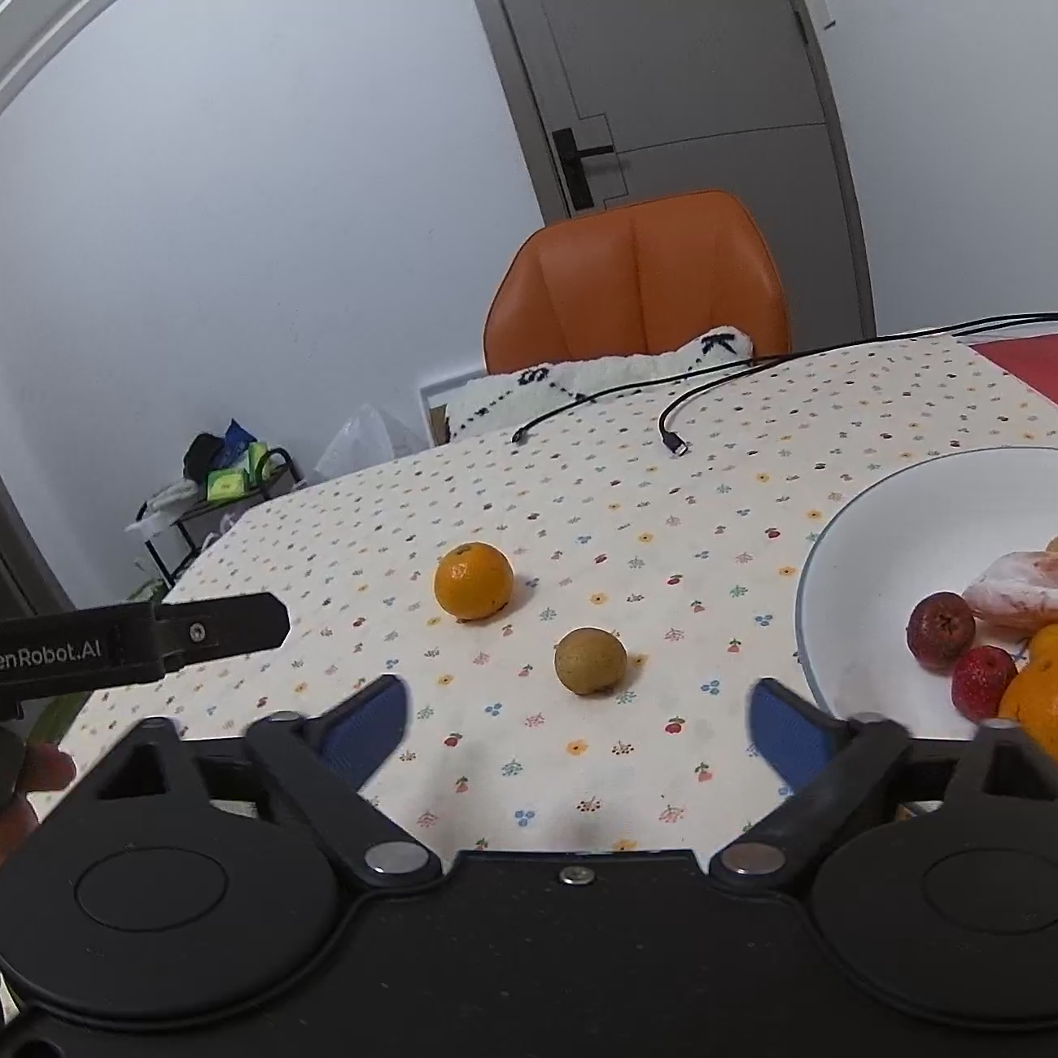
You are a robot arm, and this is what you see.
If a point cloud filter discards everything beyond a cutoff distance, which of the small red fruit located at (981,674) or the large orange located at (475,578) could survive while the other is cut? -> the small red fruit
If someone behind the camera can't find the large orange located at (475,578), should I say check to the left or right of the small red fruit located at (981,674)? -> left
From the point of view of a person staring straight into this camera, is the small red fruit located at (981,674) toward their left or right? -> left
